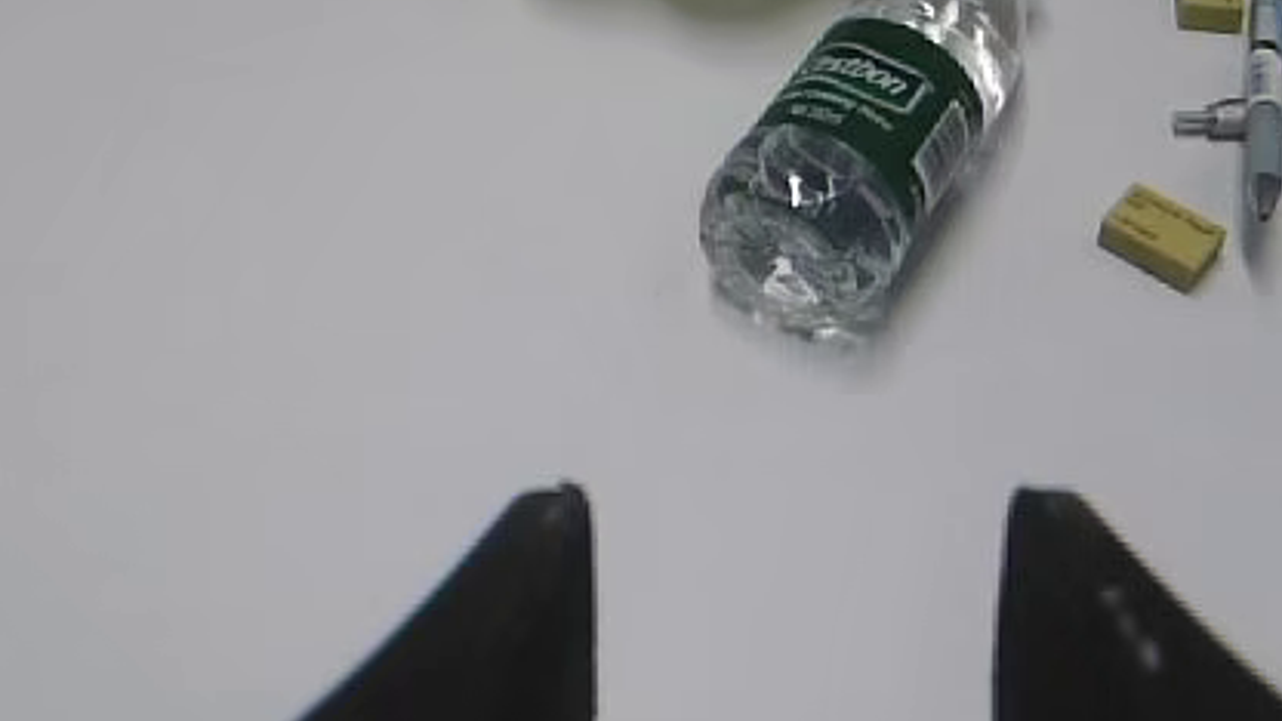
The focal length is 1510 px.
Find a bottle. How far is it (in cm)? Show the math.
Location: (824, 198)
Edges: (804, 60), (968, 158)
Size in pixels = √((968 - 804)² + (158 - 60)²) = 191 px
Real size ≈ 5.7 cm
Distance from the camera = focal length · real size / size in pixels = 1510 · 5.7 / 191 = 45.1 cm
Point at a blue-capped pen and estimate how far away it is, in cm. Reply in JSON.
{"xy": [1268, 38], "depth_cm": 51.1}
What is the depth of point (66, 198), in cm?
47.9
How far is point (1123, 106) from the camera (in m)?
0.512
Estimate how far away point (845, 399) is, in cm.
42.9
